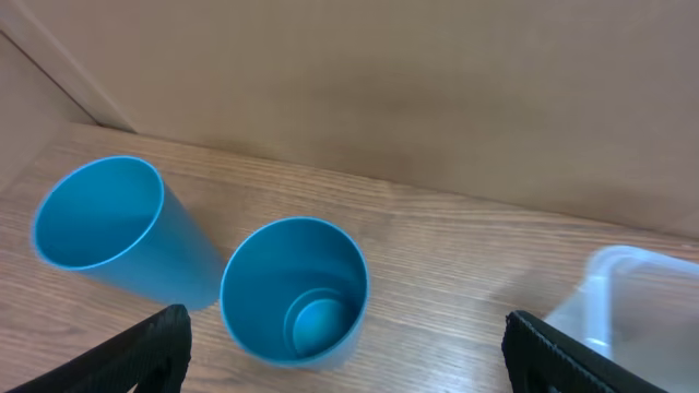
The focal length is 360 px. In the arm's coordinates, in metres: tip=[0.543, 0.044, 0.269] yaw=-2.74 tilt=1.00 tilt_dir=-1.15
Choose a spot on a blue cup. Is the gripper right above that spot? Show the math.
Blue cup: at (117, 234)
Going straight down, the gripper lands at: (360, 386)
Offset right in the picture ≈ -0.213 m
Offset up in the picture ≈ 0.112 m
Picture right, in the arm's axes = (cos(yaw), sin(yaw)) = (cos(-2.74), sin(-2.74)) = (-0.920, -0.391)
Picture up, in the arm's axes = (-sin(yaw), cos(yaw)) = (0.391, -0.920)
Move = offset right · picture right + offset up · picture up = -0.213 · (-0.920, -0.391) + 0.112 · (0.391, -0.920) = (0.240, -0.020) m
New position = tip + move = (0.543, 0.044) + (0.240, -0.020) = (0.783, 0.024) m
Length of the move = √(0.240² + (-0.020)²) = 0.241 m
Lined up (within 0.02 m)? 0.241 ≥ 0.02, so no
